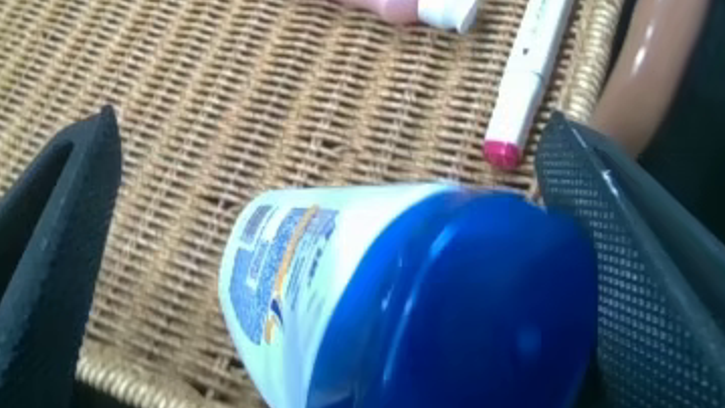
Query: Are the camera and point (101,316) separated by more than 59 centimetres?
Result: Nope.
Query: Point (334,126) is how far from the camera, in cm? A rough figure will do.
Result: 29
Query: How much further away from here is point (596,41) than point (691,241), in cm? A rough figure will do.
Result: 10
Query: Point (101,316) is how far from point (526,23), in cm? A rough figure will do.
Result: 21
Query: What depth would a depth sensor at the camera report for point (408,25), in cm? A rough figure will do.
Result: 30
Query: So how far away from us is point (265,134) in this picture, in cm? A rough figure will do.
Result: 30
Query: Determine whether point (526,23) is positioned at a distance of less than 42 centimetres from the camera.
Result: Yep.
